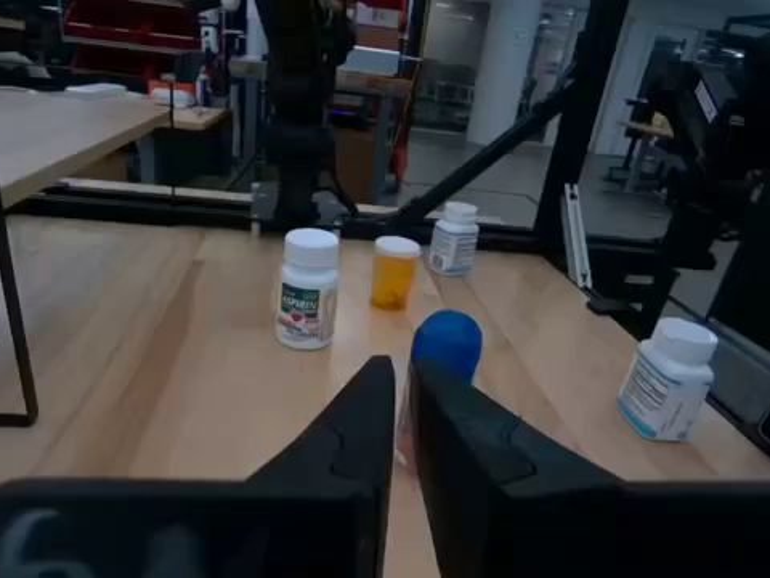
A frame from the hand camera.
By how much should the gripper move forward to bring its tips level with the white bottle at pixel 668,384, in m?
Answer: Around 0.230m.
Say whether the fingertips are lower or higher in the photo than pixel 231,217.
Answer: Lower.
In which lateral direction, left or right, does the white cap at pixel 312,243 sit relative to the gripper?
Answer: Left.
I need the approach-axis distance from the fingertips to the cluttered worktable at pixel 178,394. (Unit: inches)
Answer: Around 8.8in.
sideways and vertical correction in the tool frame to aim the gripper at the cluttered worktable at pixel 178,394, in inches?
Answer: 5.6in left and 5.4in down.
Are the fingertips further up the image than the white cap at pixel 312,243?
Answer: No.
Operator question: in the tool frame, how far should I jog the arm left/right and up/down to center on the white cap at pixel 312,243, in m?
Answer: 0.051m left and 0.047m down.
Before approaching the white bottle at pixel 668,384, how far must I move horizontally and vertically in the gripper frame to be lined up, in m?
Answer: 0.208m right and 0.132m down.
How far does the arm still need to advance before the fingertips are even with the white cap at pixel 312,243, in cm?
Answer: Around 30.1cm.
